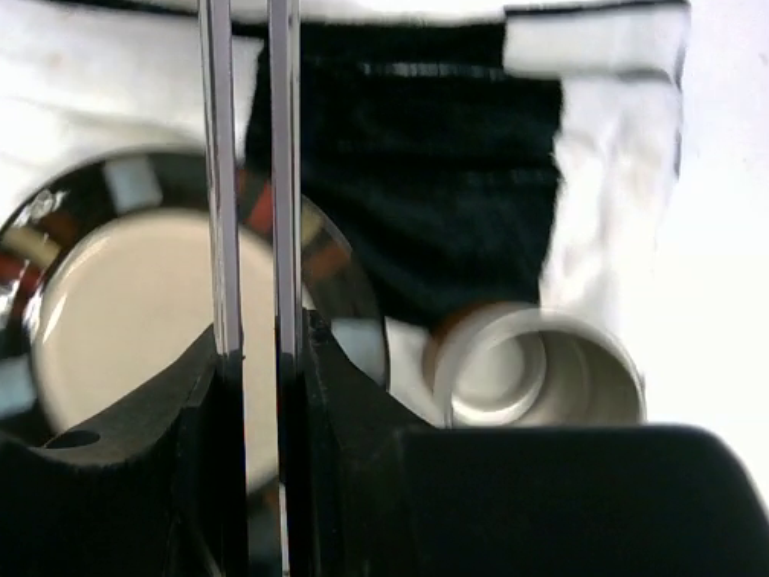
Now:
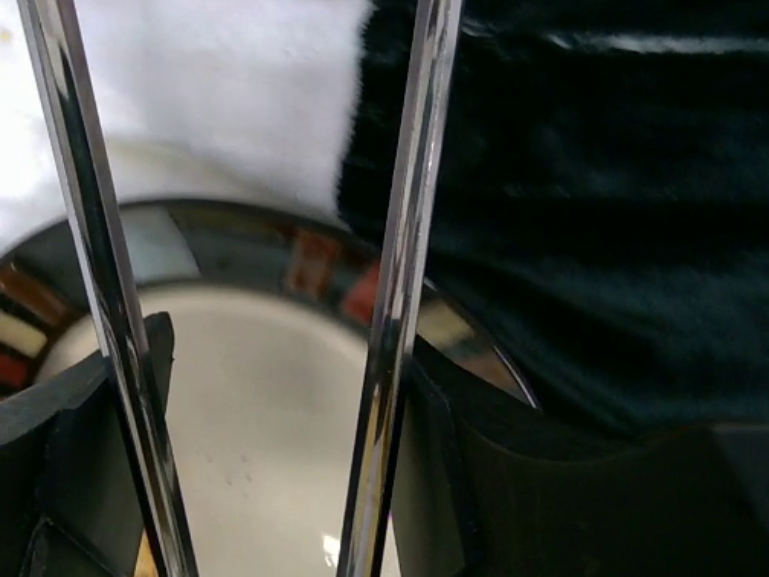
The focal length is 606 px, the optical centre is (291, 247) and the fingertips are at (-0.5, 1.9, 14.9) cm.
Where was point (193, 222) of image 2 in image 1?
[162, 165]
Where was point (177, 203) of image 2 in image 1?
[154, 155]
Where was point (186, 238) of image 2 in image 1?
[158, 177]
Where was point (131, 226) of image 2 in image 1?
[123, 172]
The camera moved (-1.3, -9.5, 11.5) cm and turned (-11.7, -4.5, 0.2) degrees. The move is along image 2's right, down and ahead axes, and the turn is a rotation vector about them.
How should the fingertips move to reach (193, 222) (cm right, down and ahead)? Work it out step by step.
Same point in image 1: (162, 165)
Lens distortion: small
Corrected for the turn = (162, 165) rotated by (11.7, 4.5, -0.2) degrees = (206, 36)
Parallax in y = 36 − 222 = -186 px
Pixels from centre = 36 − 247 = -211 px
Depth = (focal length × move down − pixels from centre × move ahead) ÷ parallax = (606 × (-9.5) − (-211) × 11.5) ÷ (-186) = (-5757 − (-2426.5)) ÷ (-186) = -3330.5 ÷ (-186) = 17.9 cm
Right of the camera = (x − centre x) × depth ÷ focal length = (193 − 291) × 17.9 ÷ 606 = -2.9 cm
Down from the camera = (y − centre y) × depth ÷ focal length = (222 − 247) × 17.9 ÷ 606 = -0.7 cm
Offset = (right, down, depth) − fingertips = (-2.9, -0.7, 17.9) − (-0.5, 1.9, 14.9) = (-2.4, -2.6, 3.0) cm
Between the fingers? no
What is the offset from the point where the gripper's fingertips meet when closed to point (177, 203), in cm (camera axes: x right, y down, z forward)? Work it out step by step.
Same point in image 1: (154, 155)
Lens distortion: small
Corrected for the turn = (154, 155) rotated by (11.7, 4.5, -0.2) degrees = (197, 25)
Parallax in y = 25 − 203 = -178 px
Pixels from centre = 25 − 247 = -222 px
Depth = (focal length × move down − pixels from centre × move ahead) ÷ parallax = (606 × (-9.5) − (-222) × 11.5) ÷ (-178) = (-5757 − (-2553)) ÷ (-178) = -3204 ÷ (-178) = 18.0 cm
Right of the camera = (x − centre x) × depth ÷ focal length = (177 − 291) × 18.0 ÷ 606 = -3.4 cm
Down from the camera = (y − centre y) × depth ÷ focal length = (203 − 247) × 18.0 ÷ 606 = -1.3 cm
Offset = (right, down, depth) − fingertips = (-3.4, -1.3, 18.0) − (-0.5, 1.9, 14.9) = (-2.9, -3.2, 3.1) cm
Between the fingers? no
